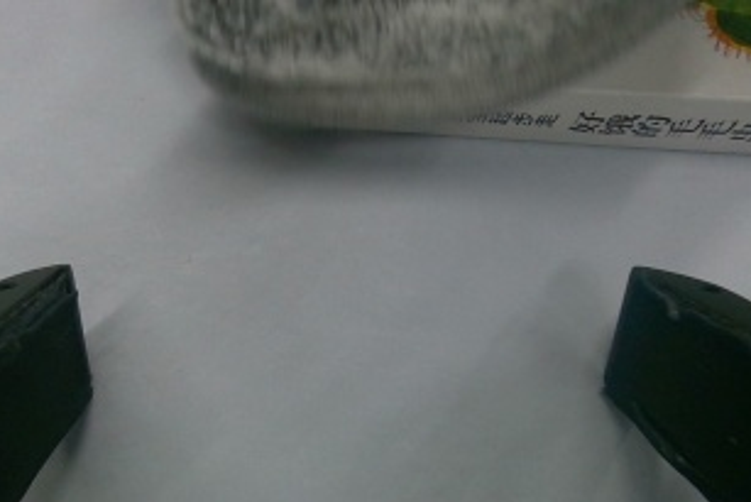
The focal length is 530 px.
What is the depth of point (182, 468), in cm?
9.1
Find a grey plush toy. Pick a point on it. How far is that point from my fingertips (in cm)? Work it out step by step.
Where the fingertips would meet: pixel (360, 303), depth ≈ 11.2 cm
Grey plush toy: pixel (319, 62), depth ≈ 9.7 cm
Ahead = object depth − fingertip depth = 9.7 − 11.2 = -1.5 cm
Right of the fingertips ≈ -0.9 cm
Down from the fingertips ≈ -4.4 cm
Straight-line distance = √(ahead² + right² + down²) = √((-1.5)² + (-0.9)² + (-4.4)²) = 4.7 cm
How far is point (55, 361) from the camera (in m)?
0.074
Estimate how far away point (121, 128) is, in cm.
11.8
